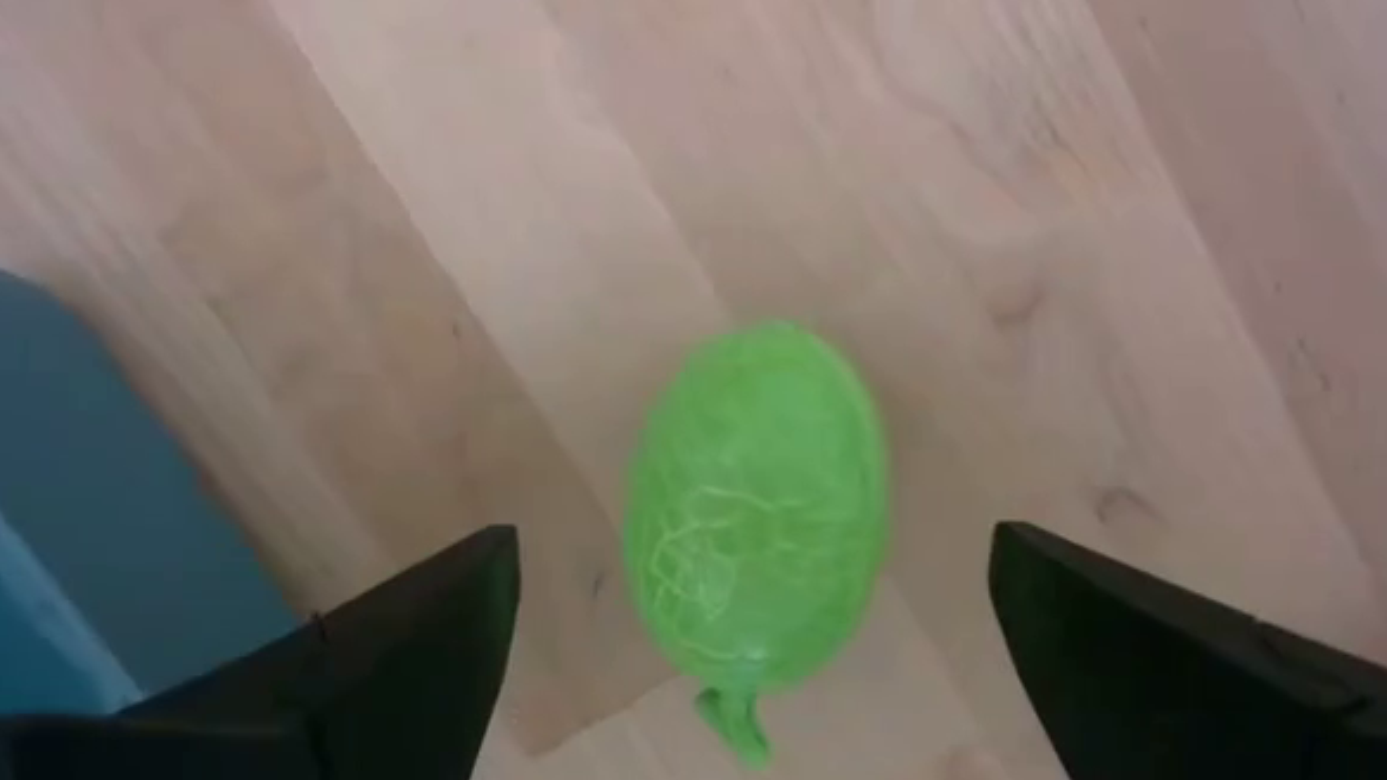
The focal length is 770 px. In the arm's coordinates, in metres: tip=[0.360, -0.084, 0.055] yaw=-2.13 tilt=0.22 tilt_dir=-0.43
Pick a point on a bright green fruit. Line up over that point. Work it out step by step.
Bright green fruit: pixel (757, 482)
Going straight down, the gripper lands at: (747, 524)
Gap right in the picture ≈ 0.002 m
Gap up in the picture ≈ 0.007 m
Picture right, in the arm's axes = (cos(yaw), sin(yaw)) = (cos(-2.13), sin(-2.13)) = (-0.531, -0.848)
Picture up, in the arm's axes = (-sin(yaw), cos(yaw)) = (0.848, -0.531)
Move = gap right × picture right + gap up × picture up = 0.002 × (-0.531, -0.848) + 0.007 × (0.848, -0.531) = (0.005, -0.005) m
Goal = tip + move = (0.360, -0.084) + (0.005, -0.005) = (0.365, -0.089) m
Length of the move = √(0.005² + (-0.005)²) = 0.007 m
Lined up to begin with (within 0.02 m)? 0.007 < 0.02, so yes
